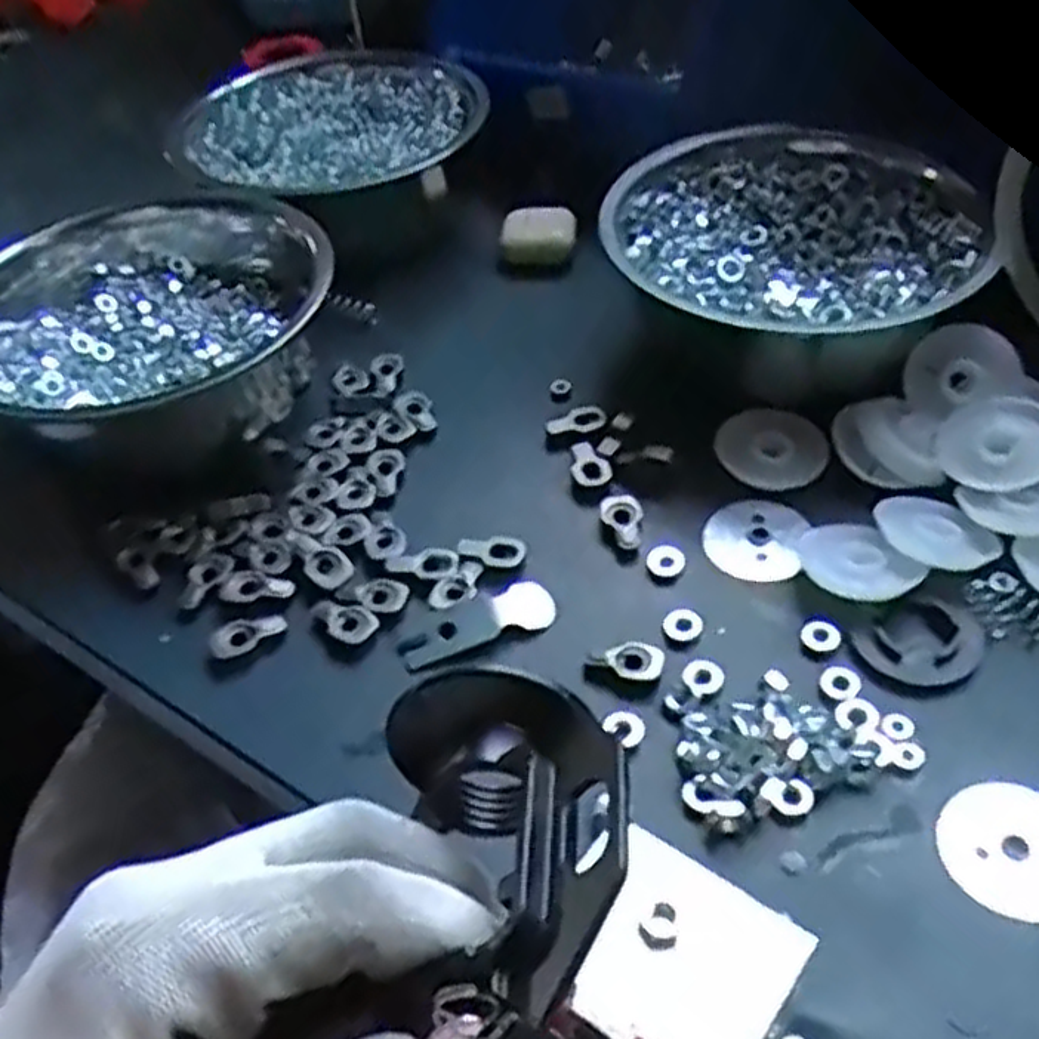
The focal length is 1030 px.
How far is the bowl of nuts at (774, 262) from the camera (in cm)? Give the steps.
Opposite edges: (608, 259), (999, 259)
Real span ≈ 19.4 cm
Span in the image = 999 - 608 = 391 px
Distance = focal length × real span / span in the image = 1030 × 19.4 / 391 = 51.1 cm
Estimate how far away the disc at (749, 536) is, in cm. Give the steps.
Opposite edges: (702, 529), (809, 528)
Real span ≈ 4.6 cm
Span in the image = √((809 - 702)² + (529 - 528)²) = 107 px
Distance = focal length × real span / span in the image = 1030 × 4.6 / 107 = 44.3 cm
